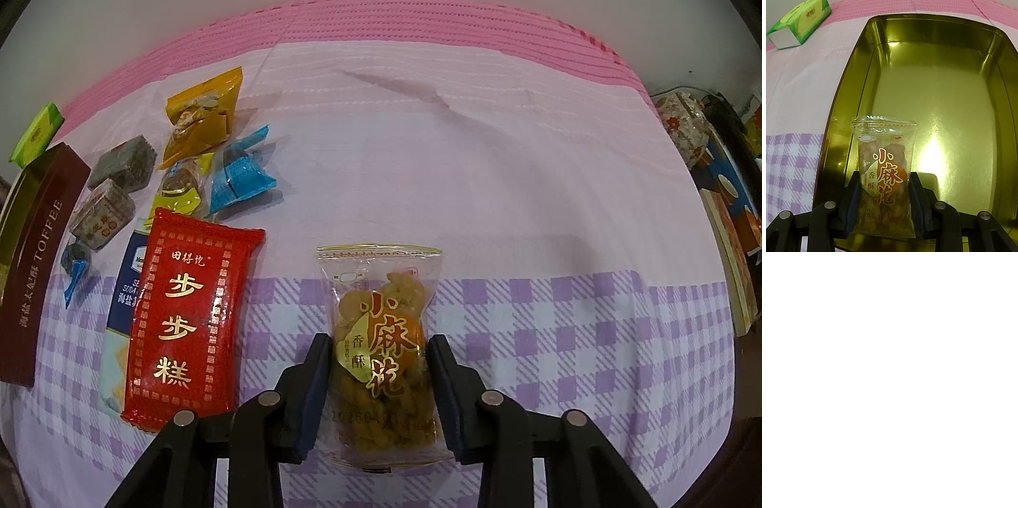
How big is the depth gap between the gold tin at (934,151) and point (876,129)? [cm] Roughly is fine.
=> 2 cm
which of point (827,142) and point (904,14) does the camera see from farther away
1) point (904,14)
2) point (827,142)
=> 1
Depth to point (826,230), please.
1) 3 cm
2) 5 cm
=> 2
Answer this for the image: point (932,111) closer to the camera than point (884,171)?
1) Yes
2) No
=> 2
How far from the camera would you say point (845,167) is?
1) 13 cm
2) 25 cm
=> 1
